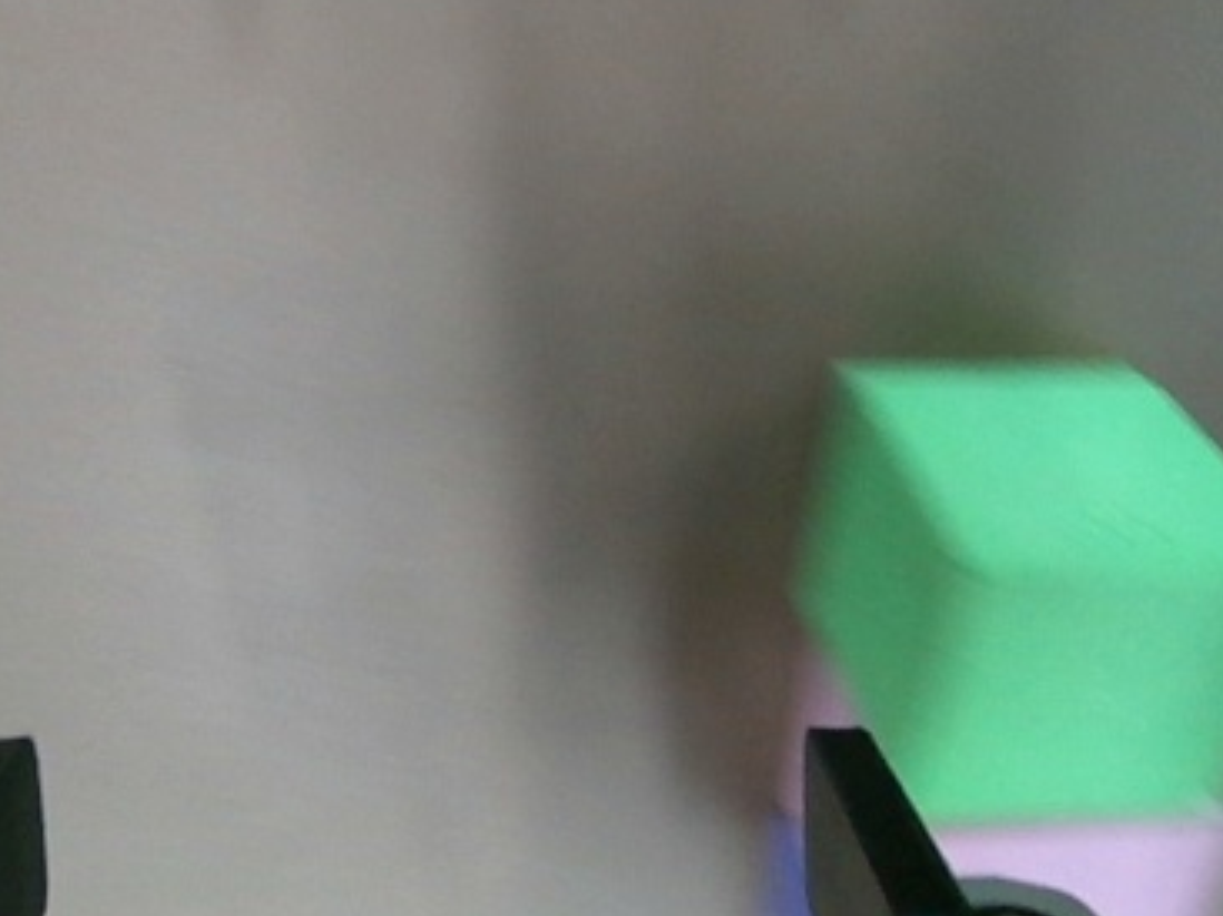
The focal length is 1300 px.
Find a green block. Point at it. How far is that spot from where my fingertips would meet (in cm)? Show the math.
Where the fingertips would meet: at (424, 753), depth ≈ 16.4 cm
Green block: at (1060, 603), depth ≈ 19.1 cm
Forward = object depth − fingertip depth = 19.1 − 16.4 = 2.7 cm
Right of the fingertips ≈ 9.3 cm
Down from the fingertips ≈ -1.2 cm
Straight-line distance = √(forward² + right² + down²) = √(2.7² + 9.3² + (-1.2)²) = 9.8 cm
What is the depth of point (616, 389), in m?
0.25
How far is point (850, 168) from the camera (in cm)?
23.2
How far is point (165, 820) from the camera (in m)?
0.29
